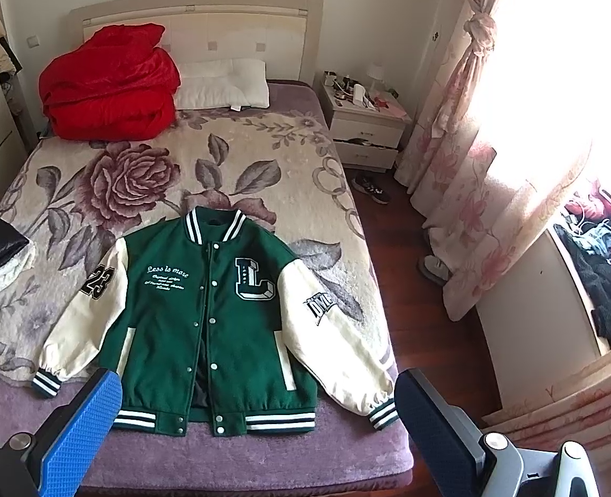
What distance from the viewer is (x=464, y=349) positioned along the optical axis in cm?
159.8

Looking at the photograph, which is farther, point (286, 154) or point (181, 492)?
point (286, 154)

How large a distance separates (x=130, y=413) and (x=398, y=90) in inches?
98.78

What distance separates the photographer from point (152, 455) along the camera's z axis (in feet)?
1.993

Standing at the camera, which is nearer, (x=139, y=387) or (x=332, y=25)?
(x=139, y=387)

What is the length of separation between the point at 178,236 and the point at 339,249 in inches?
22.15

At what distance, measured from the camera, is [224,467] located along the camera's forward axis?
2.086 ft

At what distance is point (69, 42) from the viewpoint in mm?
1407

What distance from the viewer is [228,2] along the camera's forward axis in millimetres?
1508

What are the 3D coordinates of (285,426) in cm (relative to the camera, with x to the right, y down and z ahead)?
(-3.7, 43.7, 71.7)

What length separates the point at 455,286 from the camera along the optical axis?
169.6cm

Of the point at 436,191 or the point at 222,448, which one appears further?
the point at 436,191

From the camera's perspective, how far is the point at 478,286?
1.517 m

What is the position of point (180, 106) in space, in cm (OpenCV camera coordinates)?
(-63.9, -78.0, 154.3)

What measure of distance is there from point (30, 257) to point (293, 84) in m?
1.734

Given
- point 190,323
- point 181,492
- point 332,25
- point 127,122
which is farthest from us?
point 332,25

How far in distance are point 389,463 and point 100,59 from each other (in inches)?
76.22

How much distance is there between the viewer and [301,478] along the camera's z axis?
658 millimetres

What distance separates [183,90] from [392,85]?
1.483 m

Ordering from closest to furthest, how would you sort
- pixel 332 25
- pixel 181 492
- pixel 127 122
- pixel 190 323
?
1. pixel 181 492
2. pixel 190 323
3. pixel 127 122
4. pixel 332 25

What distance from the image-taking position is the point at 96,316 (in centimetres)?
79.5

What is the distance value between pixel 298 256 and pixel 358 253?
22.9cm

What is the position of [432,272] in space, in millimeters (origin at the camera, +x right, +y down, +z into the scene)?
(754, 125, 1824)
